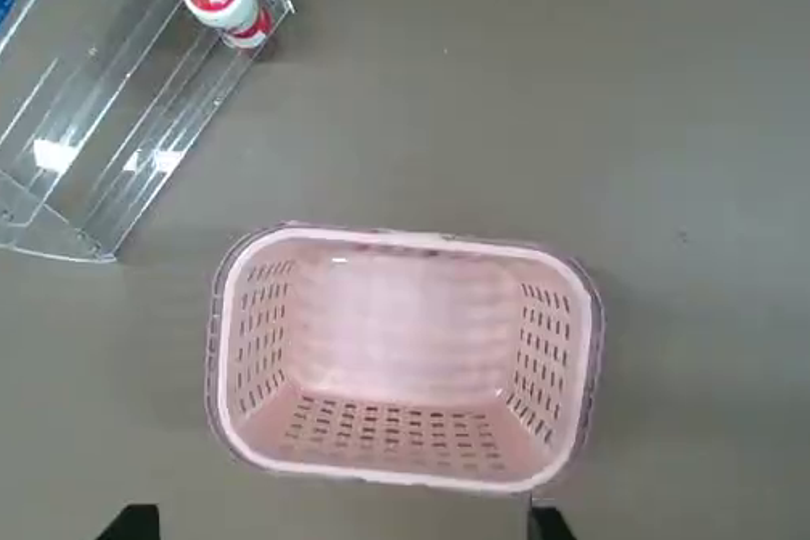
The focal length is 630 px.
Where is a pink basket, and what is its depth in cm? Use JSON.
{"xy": [375, 354], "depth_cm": 65.2}
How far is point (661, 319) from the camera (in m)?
0.65
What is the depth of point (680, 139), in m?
0.62
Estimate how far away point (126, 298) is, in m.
0.66
